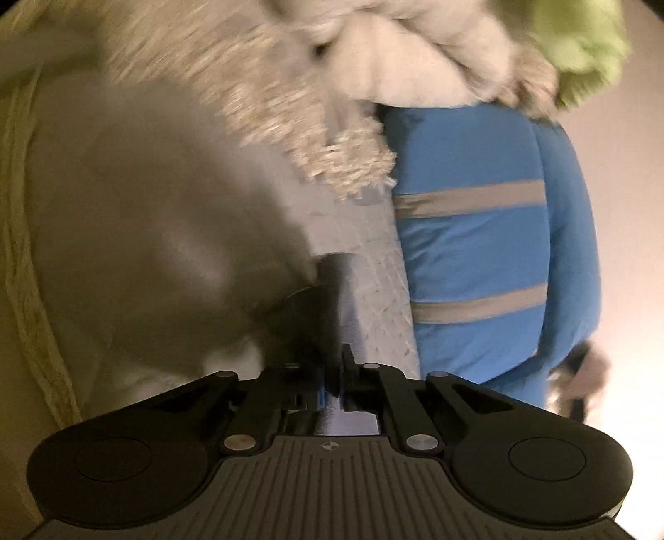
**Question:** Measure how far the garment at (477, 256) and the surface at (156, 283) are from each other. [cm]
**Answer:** I get 52.1 centimetres.

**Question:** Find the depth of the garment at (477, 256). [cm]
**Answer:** It's about 51.1 centimetres away.

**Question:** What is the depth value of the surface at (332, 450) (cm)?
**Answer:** Its depth is about 6.0 centimetres.

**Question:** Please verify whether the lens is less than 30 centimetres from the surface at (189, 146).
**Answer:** Yes

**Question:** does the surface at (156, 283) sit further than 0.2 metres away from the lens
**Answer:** No

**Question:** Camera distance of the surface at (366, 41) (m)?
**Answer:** It's roughly 0.276 metres from the lens.

